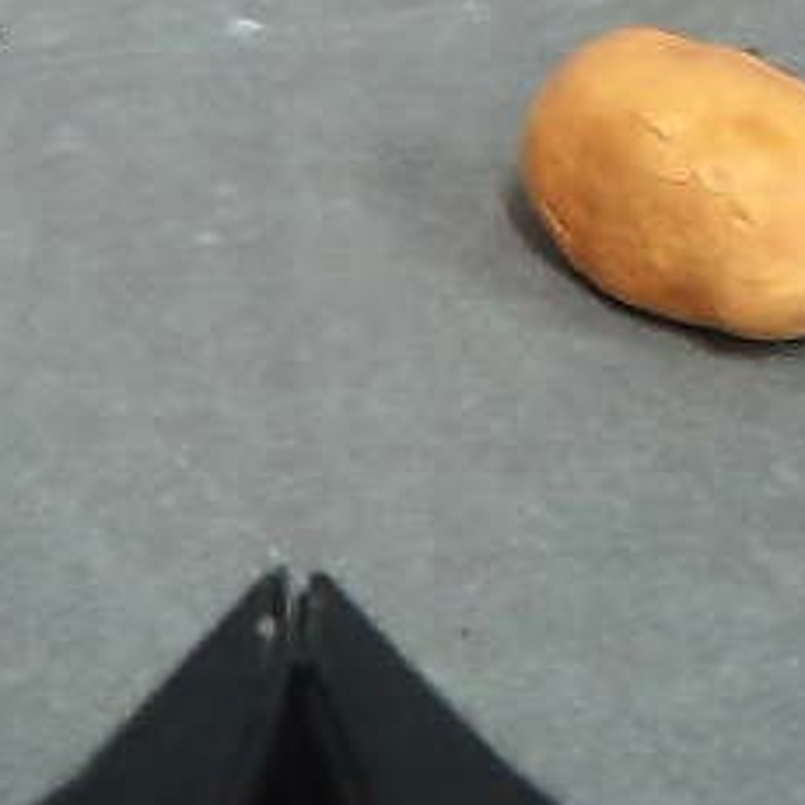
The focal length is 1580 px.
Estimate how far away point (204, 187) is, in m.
0.409
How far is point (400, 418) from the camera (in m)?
0.333
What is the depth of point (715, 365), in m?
0.354
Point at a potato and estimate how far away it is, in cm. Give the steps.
Location: (719, 183)
Endpoints: (685, 322), (752, 53)
Size in the image = sqrt((752 - 685)**2 + (322 - 53)**2) = 277 px
Actual size ~ 6.3 cm
Depth = focal length * actual size / size in the image = 1580 * 6.3 / 277 = 35.9 cm
